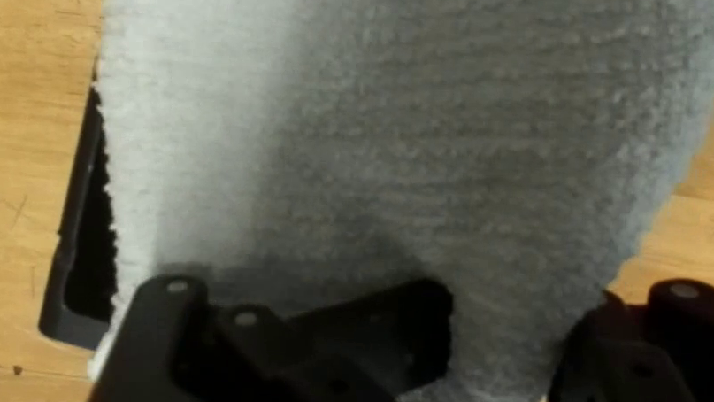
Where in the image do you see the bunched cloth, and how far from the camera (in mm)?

(410, 80), 130 millimetres

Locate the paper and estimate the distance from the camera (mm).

No paper in view, so I can't say.

